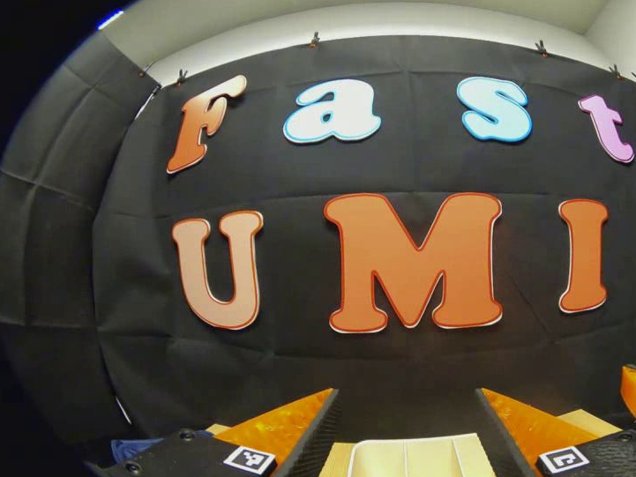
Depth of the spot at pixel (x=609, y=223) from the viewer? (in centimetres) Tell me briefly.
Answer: 42.7 cm.
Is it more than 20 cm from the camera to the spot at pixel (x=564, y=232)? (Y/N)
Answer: Y
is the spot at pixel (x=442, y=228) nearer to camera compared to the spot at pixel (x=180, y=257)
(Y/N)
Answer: Y
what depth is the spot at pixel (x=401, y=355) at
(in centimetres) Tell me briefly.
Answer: 53.9 cm.
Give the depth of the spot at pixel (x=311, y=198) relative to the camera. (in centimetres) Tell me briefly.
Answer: Approximately 61.2 cm.
